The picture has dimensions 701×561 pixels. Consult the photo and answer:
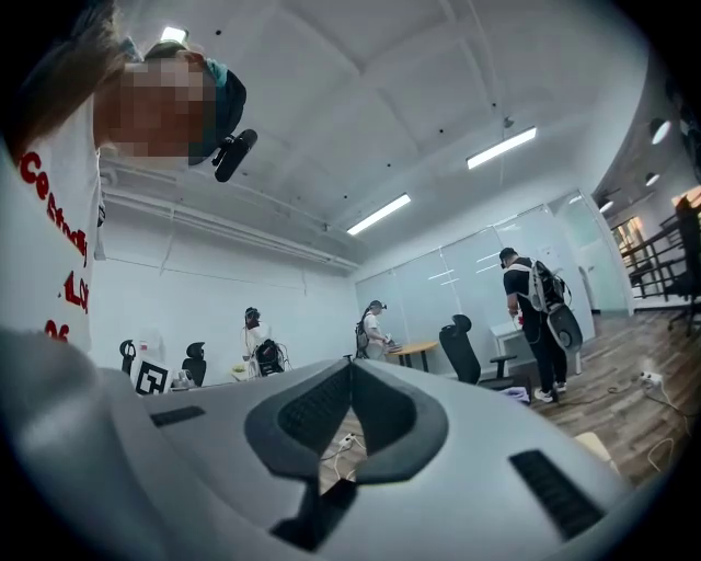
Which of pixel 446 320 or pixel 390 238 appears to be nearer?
pixel 446 320

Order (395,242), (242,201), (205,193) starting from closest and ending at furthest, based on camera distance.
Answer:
1. (205,193)
2. (242,201)
3. (395,242)

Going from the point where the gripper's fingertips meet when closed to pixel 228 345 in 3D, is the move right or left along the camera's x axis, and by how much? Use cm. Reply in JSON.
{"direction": "left", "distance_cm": 169.8}

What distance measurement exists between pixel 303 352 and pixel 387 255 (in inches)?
101.67

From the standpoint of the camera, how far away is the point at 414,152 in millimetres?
2276

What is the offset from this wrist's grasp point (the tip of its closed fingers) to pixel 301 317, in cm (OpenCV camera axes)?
(-88.6, 67.6, 283.6)

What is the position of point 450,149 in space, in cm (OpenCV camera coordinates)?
(157.1, -200.5, 196.2)

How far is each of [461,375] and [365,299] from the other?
9.487ft

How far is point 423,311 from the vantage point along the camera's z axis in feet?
9.44

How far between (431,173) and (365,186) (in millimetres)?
1251

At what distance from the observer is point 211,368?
1642 millimetres

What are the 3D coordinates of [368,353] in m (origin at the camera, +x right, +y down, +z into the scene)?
(0.264, 1.086, 2.245)

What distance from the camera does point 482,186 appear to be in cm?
235.7

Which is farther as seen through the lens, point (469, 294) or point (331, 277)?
point (331, 277)

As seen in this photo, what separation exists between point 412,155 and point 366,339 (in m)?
3.06

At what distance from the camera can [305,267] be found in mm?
3398

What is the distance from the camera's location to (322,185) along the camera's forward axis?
2766mm

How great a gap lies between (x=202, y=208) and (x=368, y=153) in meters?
2.94

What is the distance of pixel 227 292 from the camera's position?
2.16m

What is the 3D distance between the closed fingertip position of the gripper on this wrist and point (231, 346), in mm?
2651

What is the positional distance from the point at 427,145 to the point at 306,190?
7.364ft

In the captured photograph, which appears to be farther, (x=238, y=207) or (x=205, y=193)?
(x=238, y=207)

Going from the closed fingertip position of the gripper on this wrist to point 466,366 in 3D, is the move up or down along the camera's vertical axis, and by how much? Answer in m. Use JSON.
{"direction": "down", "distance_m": 0.618}

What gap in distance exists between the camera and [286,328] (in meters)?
2.66

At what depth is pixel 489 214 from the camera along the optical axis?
2.29 m

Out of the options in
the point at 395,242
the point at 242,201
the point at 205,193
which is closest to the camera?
the point at 205,193

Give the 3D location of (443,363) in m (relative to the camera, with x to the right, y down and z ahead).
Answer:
(1.624, 1.496, 2.485)
